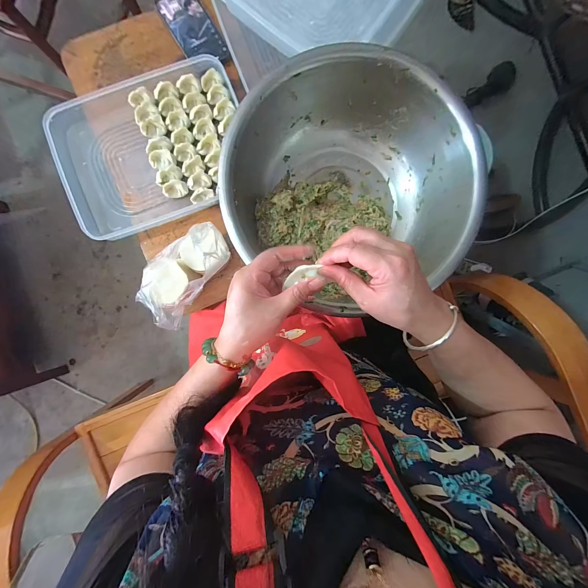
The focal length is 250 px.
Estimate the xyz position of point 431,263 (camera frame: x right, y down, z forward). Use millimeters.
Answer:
(221, -49, 409)

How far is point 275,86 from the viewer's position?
37.1 cm

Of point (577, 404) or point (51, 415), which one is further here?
point (51, 415)

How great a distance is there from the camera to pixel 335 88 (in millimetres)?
420

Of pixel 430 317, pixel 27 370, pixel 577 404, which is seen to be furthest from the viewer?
pixel 27 370

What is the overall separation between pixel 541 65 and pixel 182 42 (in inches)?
59.02

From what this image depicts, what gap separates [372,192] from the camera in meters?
0.509

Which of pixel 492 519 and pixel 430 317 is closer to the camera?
pixel 492 519

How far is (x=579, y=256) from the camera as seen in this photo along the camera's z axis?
0.983 meters

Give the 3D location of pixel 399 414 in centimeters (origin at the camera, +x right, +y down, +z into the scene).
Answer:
(10.1, 11.6, 24.5)

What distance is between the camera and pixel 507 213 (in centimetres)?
103.4

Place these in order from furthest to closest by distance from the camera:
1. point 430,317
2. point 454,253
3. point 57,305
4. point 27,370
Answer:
point 57,305
point 27,370
point 454,253
point 430,317

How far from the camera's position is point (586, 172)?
1.099 meters

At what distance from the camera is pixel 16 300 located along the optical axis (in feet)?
2.927

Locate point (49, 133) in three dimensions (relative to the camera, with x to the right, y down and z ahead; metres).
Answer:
(-0.444, -0.292, 0.463)

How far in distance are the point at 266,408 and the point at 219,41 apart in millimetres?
654

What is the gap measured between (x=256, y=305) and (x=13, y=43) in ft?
5.357

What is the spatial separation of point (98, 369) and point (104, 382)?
5.7 cm

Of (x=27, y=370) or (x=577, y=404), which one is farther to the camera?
(x=27, y=370)

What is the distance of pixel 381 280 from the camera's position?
0.228 m

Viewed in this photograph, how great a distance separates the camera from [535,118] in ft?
3.614

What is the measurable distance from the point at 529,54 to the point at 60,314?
2207 mm

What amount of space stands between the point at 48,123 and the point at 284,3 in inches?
18.57
